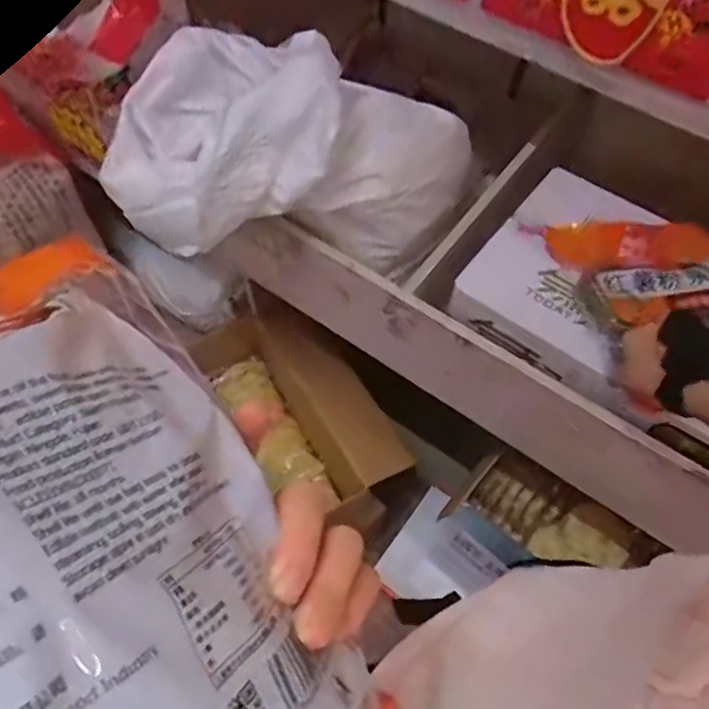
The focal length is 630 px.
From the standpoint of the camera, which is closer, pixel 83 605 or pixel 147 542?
pixel 83 605

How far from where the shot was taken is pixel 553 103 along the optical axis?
2.826 feet

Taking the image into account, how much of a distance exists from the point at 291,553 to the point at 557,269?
678mm

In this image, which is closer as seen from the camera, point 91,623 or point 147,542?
point 91,623

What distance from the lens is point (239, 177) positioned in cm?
70.6

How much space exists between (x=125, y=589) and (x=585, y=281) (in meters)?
0.701

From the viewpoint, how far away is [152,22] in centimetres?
82.7

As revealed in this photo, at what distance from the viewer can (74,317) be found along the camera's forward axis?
20.5 cm

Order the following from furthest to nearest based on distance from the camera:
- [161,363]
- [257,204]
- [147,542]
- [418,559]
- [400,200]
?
[418,559] > [400,200] > [257,204] > [161,363] > [147,542]

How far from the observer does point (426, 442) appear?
1.395m

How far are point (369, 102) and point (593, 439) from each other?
51.4 cm

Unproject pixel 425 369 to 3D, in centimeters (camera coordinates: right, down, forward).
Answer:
(10.2, 2.1, 89.8)

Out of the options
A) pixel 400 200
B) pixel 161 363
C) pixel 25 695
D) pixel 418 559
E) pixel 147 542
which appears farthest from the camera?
pixel 418 559

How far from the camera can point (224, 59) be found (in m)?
0.812

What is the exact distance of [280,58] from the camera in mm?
800

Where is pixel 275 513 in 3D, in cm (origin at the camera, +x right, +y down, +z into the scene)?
(-2.8, 5.6, 21.9)

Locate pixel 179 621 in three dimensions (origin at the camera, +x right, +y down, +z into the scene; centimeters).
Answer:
(-4.6, 7.0, 16.4)

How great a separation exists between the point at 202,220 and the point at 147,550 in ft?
2.046

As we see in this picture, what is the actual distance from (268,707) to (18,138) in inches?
43.71

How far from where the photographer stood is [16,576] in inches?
5.53

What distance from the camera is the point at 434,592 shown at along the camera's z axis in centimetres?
115.2

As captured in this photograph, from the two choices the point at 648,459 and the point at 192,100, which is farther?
the point at 192,100

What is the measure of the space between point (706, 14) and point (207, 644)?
715 mm
